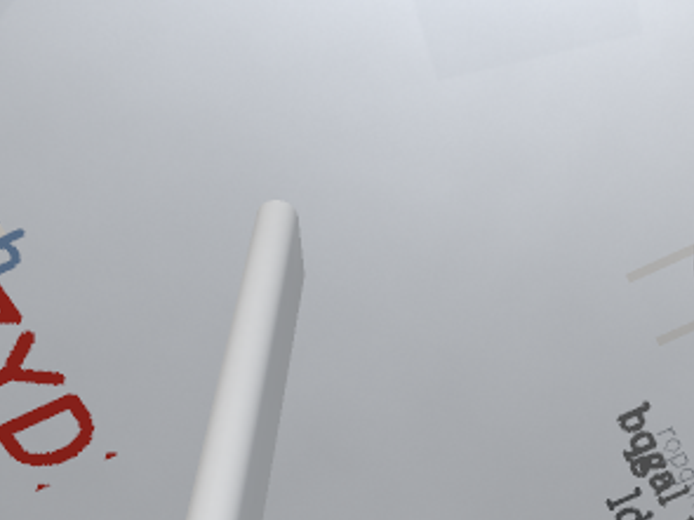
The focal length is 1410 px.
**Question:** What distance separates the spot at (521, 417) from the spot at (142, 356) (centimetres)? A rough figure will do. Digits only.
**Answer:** 8

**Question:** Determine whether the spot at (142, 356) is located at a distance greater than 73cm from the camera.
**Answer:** no

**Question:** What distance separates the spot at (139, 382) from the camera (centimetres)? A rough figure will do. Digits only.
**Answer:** 30

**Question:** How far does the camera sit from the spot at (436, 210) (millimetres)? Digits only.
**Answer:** 281

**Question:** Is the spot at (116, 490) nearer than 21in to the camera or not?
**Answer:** yes

